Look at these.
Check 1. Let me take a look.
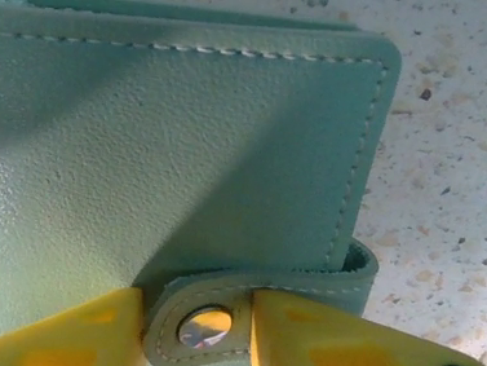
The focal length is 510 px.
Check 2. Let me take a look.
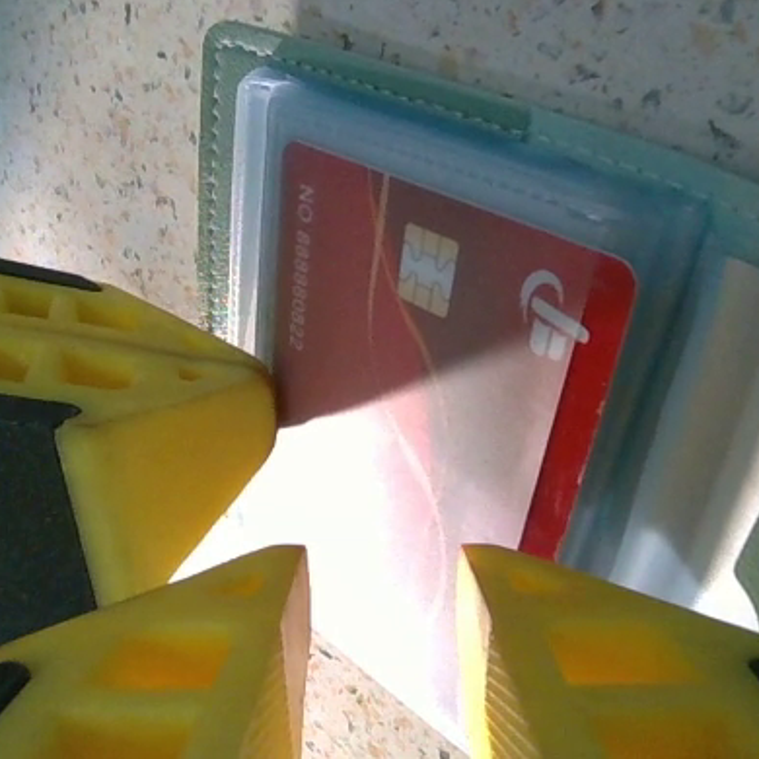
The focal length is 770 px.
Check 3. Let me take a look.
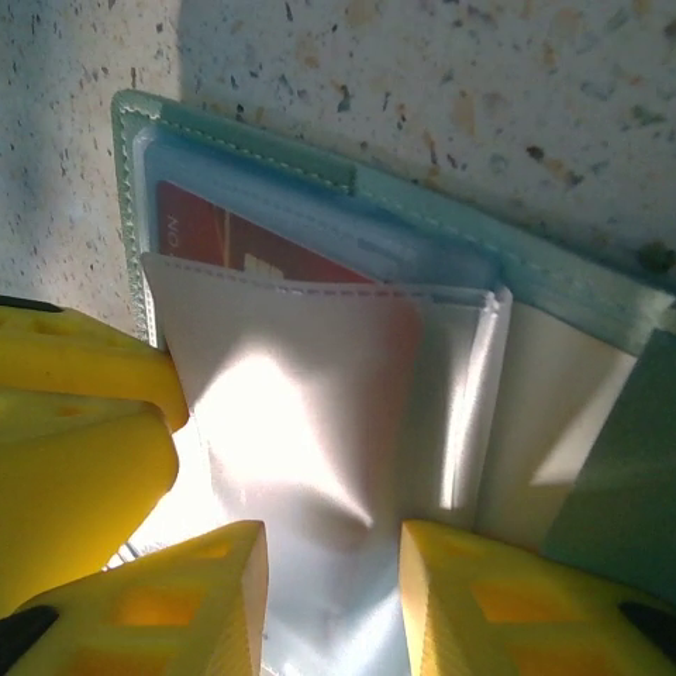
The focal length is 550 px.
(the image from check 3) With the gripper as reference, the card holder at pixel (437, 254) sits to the right.
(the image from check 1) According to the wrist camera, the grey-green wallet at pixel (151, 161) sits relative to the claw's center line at 1.3 in up.
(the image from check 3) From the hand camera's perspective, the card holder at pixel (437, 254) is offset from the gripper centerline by 2.0 in up.
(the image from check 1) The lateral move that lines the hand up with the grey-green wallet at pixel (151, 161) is 0.3 in to the left.
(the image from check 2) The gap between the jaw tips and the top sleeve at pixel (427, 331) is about 1.3 in.
